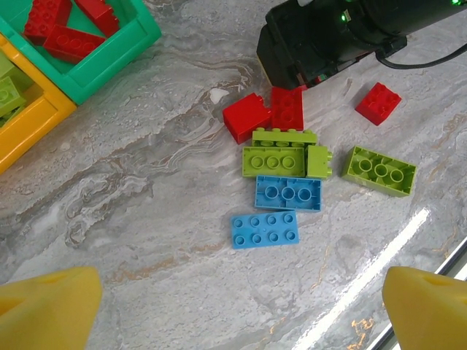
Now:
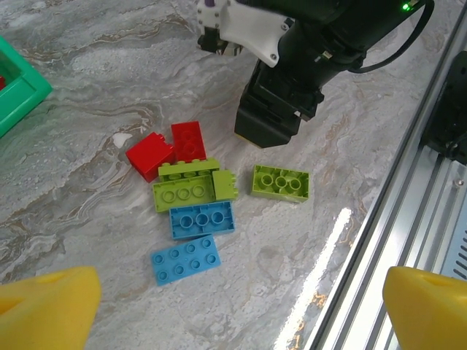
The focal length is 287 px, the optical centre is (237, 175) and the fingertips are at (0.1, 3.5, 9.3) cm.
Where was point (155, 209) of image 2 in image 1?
[241, 173]
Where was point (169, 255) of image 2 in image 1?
[249, 222]
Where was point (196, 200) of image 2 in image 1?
[284, 172]
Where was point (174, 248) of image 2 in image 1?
[255, 216]
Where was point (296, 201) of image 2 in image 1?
[392, 194]
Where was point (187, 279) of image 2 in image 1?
[261, 249]
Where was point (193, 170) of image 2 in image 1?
[288, 140]
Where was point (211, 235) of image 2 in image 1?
[294, 211]
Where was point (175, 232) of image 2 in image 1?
[258, 200]
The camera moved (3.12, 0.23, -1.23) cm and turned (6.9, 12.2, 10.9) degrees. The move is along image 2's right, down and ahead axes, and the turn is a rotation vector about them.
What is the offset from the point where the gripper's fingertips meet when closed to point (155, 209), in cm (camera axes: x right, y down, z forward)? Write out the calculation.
Same point in image 1: (241, 173)
Lens distortion: small
With the camera's turn undone = (241, 173) rotated by (-6.9, -12.2, -10.9) degrees = (182, 213)
Disparity in x = 182 - 155 = 27 px
Pixels from centre = 182 - 237 = -55 px
Depth = (focal length · move right - pixels from centre · move ahead) / disparity = (287 · 3.12 - (-55) · (-1.23)) / 27 = (895.44 - 67.65) / 27 = 827.79 / 27 = 30.7 cm
Right of the camera = (x - centre x) · depth / focal length = (155 - 237) · 30.7 / 287 = -8.8 cm
Down from the camera = (y - centre y) · depth / focal length = (209 - 175) · 30.7 / 287 = 3.6 cm
From the fingertips = (right, down, depth) - fingertips = (-8.8, 3.6, 30.7) - (0.1, 3.5, 9.3) = (-8.9, 0.1, 21.4) cm
Would the fingertips close on that exact spot? no
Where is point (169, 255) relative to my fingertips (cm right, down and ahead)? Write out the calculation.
Same point in image 1: (249, 222)
Lens distortion: small
With the camera's turn undone = (249, 222) rotated by (-6.9, -12.2, -10.9) degrees = (200, 262)
Disparity in x = 200 - 169 = 31 px
Pixels from centre = 200 - 237 = -37 px
Depth = (focal length · move right - pixels from centre · move ahead) / disparity = (287 · 3.12 - (-37) · (-1.23)) / 31 = (895.44 - 45.51) / 31 = 849.93 / 31 = 27.4 cm
Right of the camera = (x - centre x) · depth / focal length = (169 - 237) · 27.4 / 287 = -6.5 cm
Down from the camera = (y - centre y) · depth / focal length = (255 - 175) · 27.4 / 287 = 7.6 cm
From the fingertips = (right, down, depth) - fingertips = (-6.5, 7.6, 27.4) - (0.1, 3.5, 9.3) = (-6.6, 4.1, 18.1) cm
Would the fingertips close on that exact spot? no
